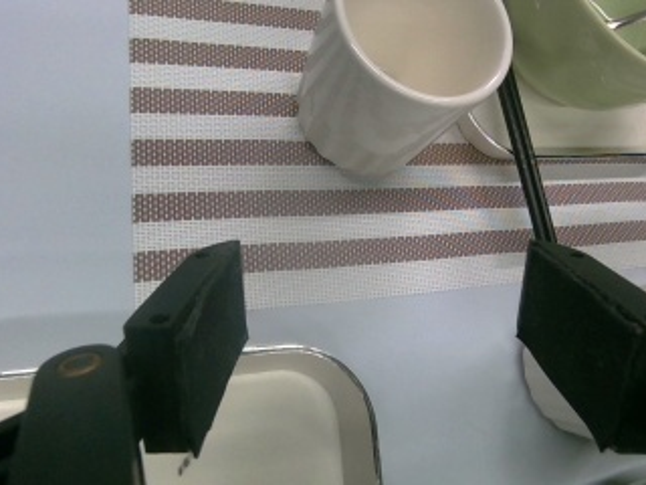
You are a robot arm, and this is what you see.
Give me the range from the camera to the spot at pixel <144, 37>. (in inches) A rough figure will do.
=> 7 in
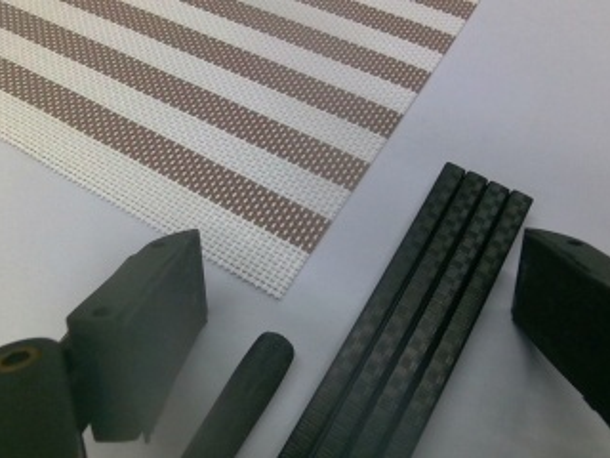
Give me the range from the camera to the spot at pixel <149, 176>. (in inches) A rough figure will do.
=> 5 in
